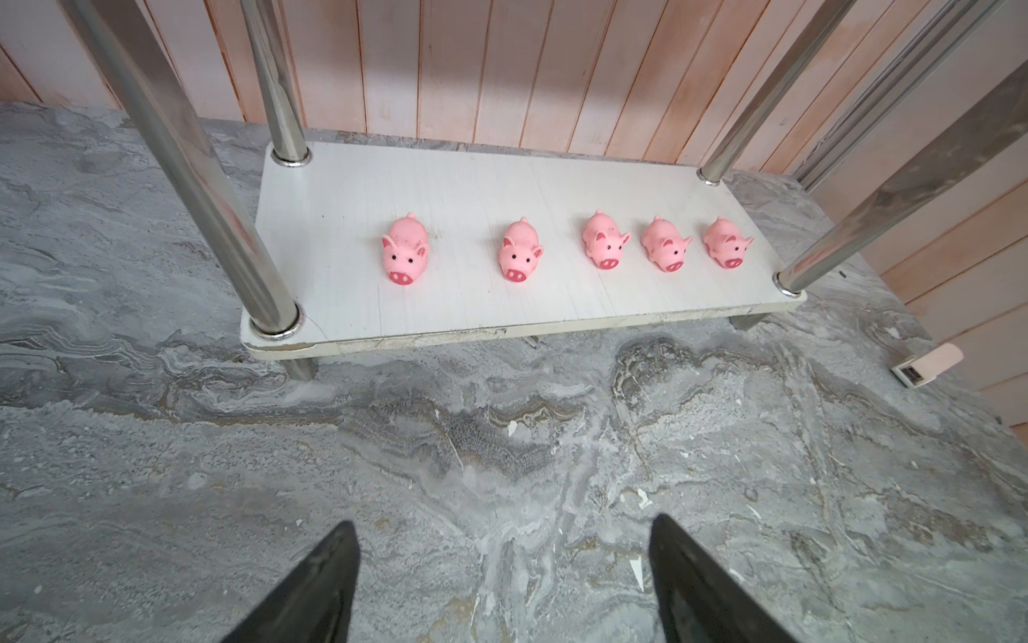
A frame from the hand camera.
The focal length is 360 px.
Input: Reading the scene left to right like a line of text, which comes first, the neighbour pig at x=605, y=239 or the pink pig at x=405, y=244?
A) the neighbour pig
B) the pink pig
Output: B)
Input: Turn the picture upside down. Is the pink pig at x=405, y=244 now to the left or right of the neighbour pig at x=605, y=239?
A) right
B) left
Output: A)
